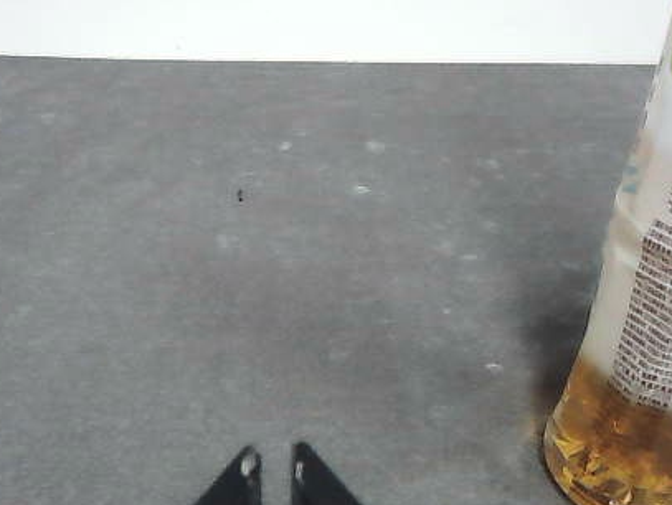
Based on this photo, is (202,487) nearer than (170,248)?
Yes

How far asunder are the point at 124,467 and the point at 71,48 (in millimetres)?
524

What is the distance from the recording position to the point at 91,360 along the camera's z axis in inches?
12.73

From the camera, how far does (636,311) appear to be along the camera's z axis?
0.745ft

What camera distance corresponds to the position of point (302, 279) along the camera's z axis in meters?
0.390

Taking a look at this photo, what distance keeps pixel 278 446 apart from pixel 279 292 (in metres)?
0.107

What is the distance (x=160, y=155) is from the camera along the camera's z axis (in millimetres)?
516

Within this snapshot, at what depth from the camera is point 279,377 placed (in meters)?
0.322

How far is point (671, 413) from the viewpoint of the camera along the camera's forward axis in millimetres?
229

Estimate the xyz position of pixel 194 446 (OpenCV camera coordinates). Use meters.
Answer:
(-0.055, 0.075, 0.283)

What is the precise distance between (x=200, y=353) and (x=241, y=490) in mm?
236

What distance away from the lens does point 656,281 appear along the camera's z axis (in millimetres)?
219

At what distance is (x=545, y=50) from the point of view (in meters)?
0.733

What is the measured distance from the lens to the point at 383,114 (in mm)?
605

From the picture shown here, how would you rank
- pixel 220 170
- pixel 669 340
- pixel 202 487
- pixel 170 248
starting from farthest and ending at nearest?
pixel 220 170
pixel 170 248
pixel 202 487
pixel 669 340

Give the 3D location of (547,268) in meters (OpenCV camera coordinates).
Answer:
(0.113, 0.009, 0.414)

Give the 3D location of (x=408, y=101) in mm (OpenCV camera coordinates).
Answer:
(59, -125, 634)

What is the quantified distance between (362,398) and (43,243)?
0.207m

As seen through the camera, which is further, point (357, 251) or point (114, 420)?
point (357, 251)

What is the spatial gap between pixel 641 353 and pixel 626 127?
415mm

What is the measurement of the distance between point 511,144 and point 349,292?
238 mm

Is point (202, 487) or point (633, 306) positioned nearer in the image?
point (633, 306)

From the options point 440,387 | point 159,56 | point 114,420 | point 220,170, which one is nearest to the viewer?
point 114,420
